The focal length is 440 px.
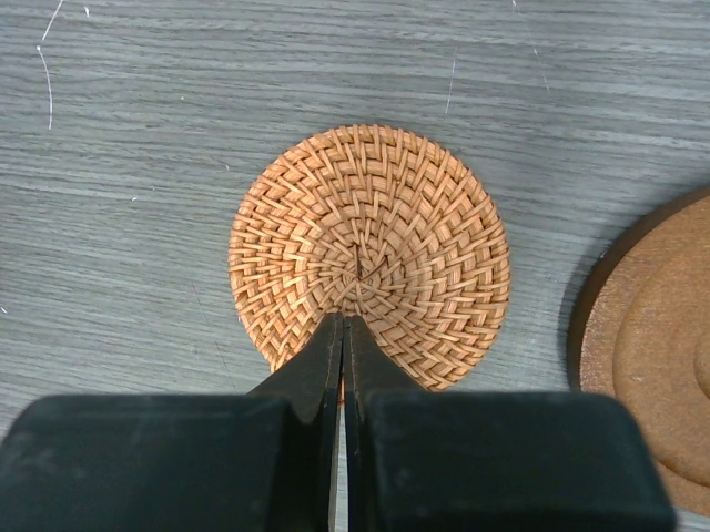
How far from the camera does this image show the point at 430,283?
14.5cm

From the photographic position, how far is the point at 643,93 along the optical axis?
131 mm

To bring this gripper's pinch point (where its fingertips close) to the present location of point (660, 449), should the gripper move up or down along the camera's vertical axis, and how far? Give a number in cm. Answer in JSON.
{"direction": "down", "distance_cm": 4.0}

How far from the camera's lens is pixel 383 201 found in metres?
0.143

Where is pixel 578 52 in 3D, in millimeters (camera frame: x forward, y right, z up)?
(132, 70, 67)

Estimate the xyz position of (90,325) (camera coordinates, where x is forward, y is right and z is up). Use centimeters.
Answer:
(17.6, -10.5, -2.2)

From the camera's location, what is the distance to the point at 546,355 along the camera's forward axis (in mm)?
150

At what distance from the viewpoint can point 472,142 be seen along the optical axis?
0.463 feet

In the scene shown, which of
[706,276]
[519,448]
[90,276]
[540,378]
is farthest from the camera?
[90,276]

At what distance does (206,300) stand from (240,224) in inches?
1.40

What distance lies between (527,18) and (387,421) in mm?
143

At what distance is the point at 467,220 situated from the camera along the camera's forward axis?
140 millimetres

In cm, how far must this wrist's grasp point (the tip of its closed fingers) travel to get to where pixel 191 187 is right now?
7.4

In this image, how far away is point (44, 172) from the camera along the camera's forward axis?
0.167 m

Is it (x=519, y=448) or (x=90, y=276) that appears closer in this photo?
(x=519, y=448)

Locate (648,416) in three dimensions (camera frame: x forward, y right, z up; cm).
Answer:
(13.8, 9.6, -4.7)

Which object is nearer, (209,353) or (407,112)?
(407,112)

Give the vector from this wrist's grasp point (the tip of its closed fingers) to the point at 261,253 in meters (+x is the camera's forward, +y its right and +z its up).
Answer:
(0.003, -0.028, 0.024)

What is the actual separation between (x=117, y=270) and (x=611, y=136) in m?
0.181

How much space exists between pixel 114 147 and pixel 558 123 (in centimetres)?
15.5

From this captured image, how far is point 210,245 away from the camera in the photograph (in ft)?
0.530

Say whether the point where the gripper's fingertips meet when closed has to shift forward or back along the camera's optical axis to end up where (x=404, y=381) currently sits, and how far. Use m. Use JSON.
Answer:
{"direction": "back", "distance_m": 0.062}

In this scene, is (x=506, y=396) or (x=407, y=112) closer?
(x=506, y=396)

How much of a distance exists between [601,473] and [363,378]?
0.060 m

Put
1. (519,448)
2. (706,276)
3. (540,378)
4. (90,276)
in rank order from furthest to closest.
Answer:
(90,276)
(540,378)
(706,276)
(519,448)

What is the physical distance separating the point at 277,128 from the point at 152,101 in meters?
0.048

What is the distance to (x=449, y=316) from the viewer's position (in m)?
0.146
